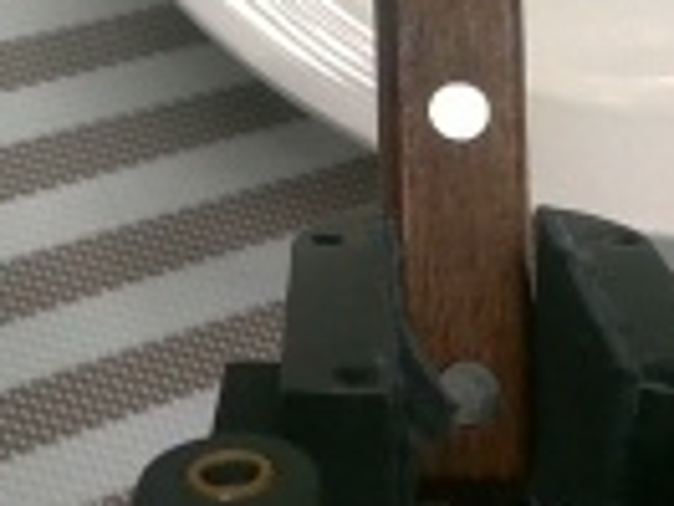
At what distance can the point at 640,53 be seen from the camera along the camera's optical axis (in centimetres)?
22.3

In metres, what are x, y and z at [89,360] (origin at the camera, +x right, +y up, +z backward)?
(-0.041, -0.018, -0.184)

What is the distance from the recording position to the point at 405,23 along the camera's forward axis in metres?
0.107

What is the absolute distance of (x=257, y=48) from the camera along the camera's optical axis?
178 millimetres

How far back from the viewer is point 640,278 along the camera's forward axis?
92mm

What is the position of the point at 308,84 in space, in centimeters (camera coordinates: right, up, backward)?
(-0.4, 2.6, -17.6)

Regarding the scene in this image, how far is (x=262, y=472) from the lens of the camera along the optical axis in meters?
0.072

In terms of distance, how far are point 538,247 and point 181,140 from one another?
0.383 ft

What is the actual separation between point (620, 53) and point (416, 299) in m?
0.137

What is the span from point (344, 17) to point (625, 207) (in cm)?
5.8

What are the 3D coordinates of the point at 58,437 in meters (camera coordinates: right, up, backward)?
(-0.044, -0.029, -0.177)

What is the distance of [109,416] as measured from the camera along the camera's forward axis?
180mm

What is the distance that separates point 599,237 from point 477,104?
0.70 inches

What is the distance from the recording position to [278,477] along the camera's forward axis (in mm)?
72

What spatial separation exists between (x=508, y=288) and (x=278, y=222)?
102mm

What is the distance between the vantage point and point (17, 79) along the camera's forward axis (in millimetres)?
209

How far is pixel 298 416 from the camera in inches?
3.04
